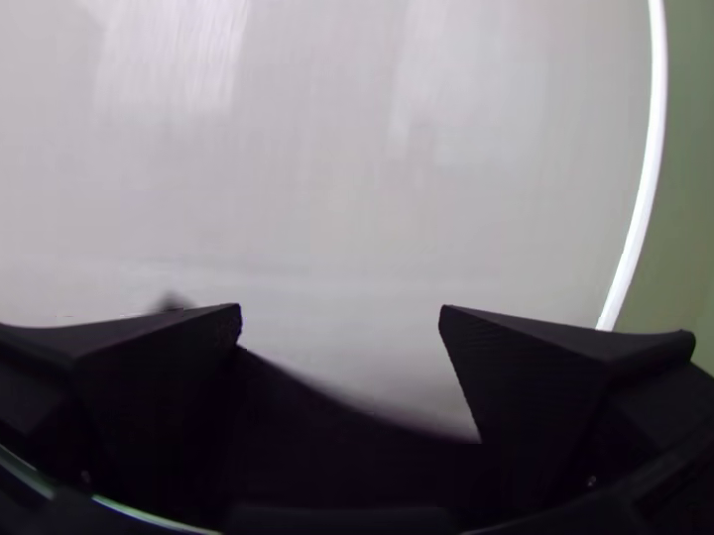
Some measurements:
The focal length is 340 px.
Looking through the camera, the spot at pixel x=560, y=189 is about 26.3cm away.
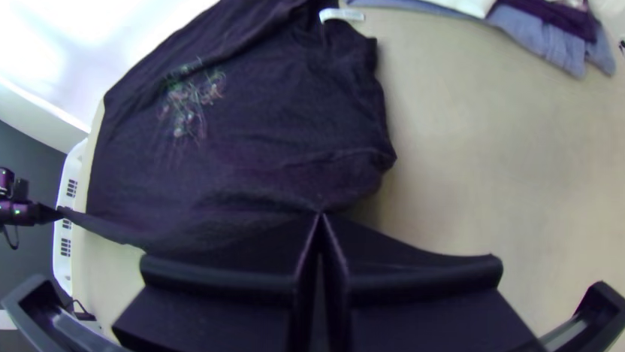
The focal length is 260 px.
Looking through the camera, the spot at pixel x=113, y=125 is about 48.7cm away.
